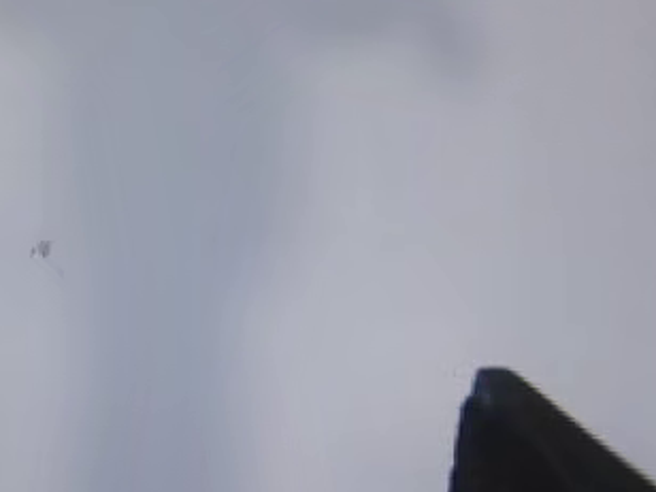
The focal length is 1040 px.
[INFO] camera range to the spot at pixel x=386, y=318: 33 centimeters
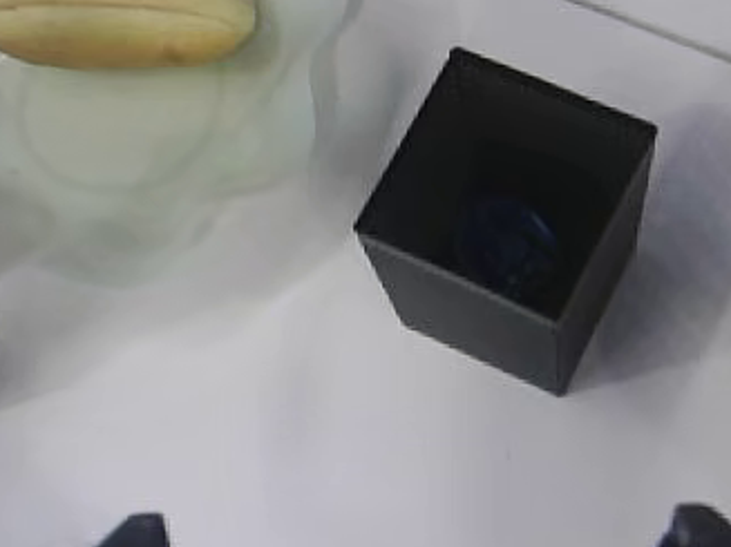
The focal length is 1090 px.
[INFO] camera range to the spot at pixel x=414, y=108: 47 centimeters
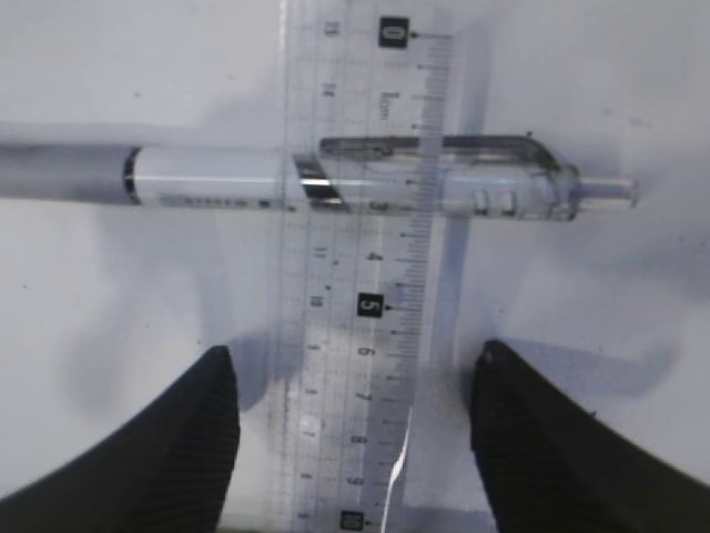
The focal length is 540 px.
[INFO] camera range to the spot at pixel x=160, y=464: 8 centimeters
